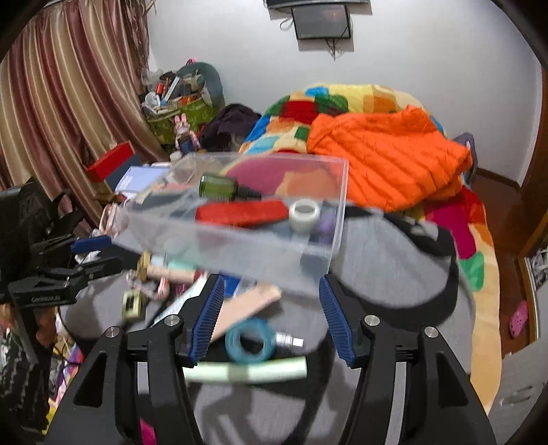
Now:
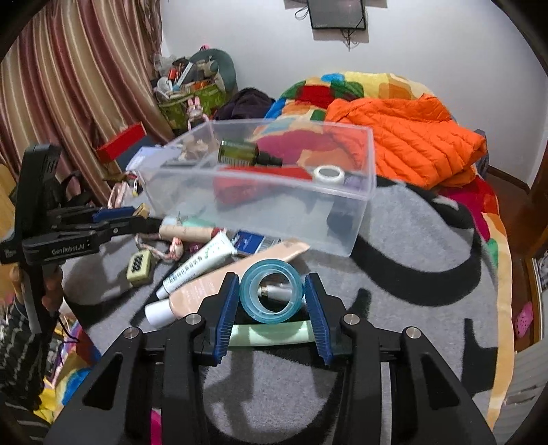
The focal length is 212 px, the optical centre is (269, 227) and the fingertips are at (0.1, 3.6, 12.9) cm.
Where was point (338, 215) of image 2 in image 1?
[309, 257]
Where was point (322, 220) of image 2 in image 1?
[295, 261]
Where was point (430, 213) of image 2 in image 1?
[405, 245]
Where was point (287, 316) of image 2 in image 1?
[264, 357]
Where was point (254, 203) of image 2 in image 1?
[232, 244]
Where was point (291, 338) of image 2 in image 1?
[273, 375]
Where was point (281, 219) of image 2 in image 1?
[257, 260]
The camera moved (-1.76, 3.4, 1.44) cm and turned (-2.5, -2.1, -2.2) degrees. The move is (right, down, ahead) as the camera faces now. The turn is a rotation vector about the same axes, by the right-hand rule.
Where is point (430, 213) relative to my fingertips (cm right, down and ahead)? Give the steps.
Same point in image 1: (405, 245)
Lens distortion: too large to triangulate
Estimated depth ≈ 18.8 cm
Right of the camera ≈ 18.1 cm
Down from the camera ≈ -1.5 cm
Offset = (right, down, depth) − fingertips = (18.1, -1.5, 18.8) − (0.1, 3.6, 12.9) = (18.0, -5.1, 5.9) cm
Would closing now pinch that exact spot? no
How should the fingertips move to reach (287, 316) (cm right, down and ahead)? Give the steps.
Same point in image 1: (264, 357)
Lens distortion: too large to triangulate
Estimated depth ≈ 11.6 cm
Right of the camera ≈ 1.0 cm
Down from the camera ≈ 5.2 cm
Offset = (right, down, depth) − fingertips = (1.0, 5.2, 11.6) − (0.1, 3.6, 12.9) = (0.9, 1.6, -1.3) cm
Would closing now pinch that exact spot? maybe
